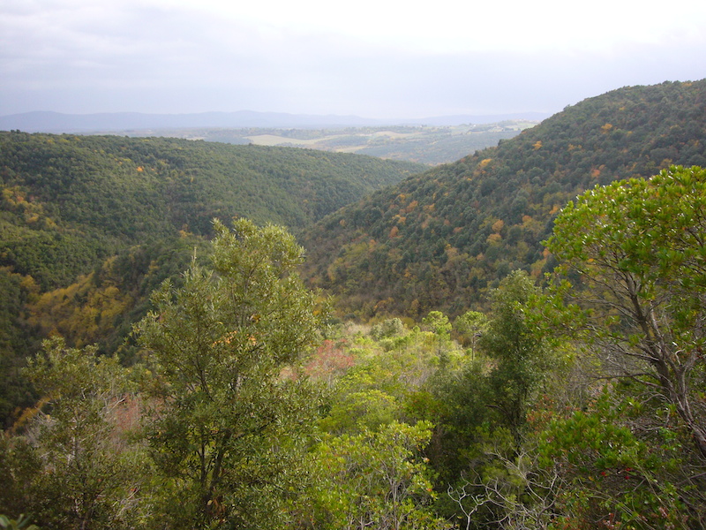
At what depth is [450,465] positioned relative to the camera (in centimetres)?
975

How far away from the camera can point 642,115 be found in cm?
3472

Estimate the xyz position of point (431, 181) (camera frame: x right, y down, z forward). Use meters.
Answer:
(10.29, -10.87, 46.62)

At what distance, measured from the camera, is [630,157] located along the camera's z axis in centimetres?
3103

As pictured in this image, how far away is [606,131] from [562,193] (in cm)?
1056

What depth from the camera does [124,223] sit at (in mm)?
65938

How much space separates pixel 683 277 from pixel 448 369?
886 cm

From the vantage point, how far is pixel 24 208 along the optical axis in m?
59.9

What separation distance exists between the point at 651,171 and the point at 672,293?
104 ft

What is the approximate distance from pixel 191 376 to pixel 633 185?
7.24 m

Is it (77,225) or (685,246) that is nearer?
(685,246)

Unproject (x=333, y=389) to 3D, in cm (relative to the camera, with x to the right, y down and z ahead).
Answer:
(-38, 240, 688)

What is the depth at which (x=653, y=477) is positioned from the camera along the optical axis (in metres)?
3.63

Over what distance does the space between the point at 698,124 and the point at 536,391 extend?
114 feet

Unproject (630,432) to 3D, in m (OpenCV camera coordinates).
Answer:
(2.84, 1.71, 3.66)

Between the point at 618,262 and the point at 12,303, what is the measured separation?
62706mm

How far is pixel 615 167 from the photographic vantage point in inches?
1230

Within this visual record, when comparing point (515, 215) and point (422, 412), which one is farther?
point (515, 215)

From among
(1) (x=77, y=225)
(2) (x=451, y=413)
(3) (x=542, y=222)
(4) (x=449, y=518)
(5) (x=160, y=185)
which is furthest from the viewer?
(5) (x=160, y=185)

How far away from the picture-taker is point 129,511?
6.04m

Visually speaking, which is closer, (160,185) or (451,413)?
(451,413)

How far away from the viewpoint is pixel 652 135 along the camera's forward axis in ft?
103

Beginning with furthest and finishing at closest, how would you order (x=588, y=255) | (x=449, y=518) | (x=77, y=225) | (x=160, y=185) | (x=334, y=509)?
(x=160, y=185), (x=77, y=225), (x=449, y=518), (x=334, y=509), (x=588, y=255)
